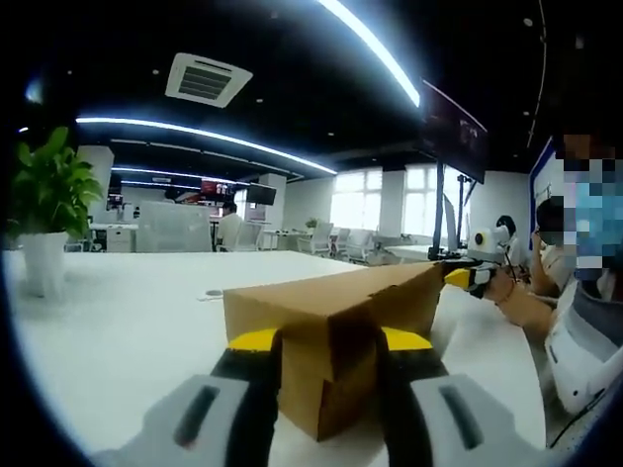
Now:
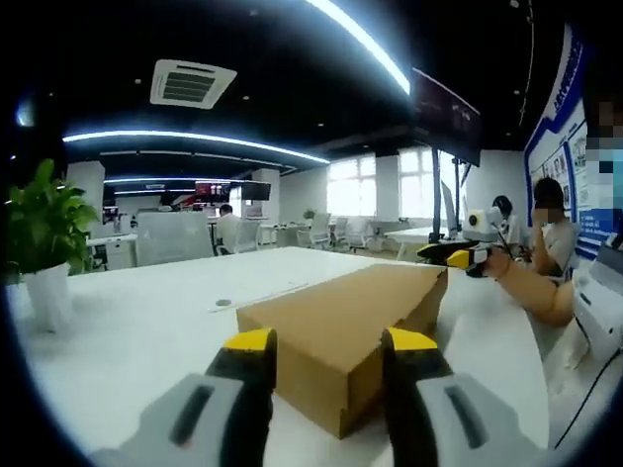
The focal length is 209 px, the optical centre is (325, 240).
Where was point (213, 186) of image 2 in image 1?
[218, 185]
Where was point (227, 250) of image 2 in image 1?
[227, 250]
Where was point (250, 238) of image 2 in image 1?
[251, 241]
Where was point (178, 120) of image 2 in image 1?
[190, 116]
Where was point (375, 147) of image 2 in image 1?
[383, 162]
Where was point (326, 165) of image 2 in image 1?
[333, 176]
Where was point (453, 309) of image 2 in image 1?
[449, 318]
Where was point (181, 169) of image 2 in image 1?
[189, 165]
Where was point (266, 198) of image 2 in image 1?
[270, 203]
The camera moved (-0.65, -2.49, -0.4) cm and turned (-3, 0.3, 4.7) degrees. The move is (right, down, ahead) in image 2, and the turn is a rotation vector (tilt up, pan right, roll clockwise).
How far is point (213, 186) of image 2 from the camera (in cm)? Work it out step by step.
Same point in image 1: (218, 185)
Lens distortion: too large to triangulate
Depth by eye ≈ 293.6 cm
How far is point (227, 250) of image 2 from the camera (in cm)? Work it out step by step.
Same point in image 1: (227, 250)
Lens distortion: too large to triangulate
Depth by eye ≈ 248.7 cm
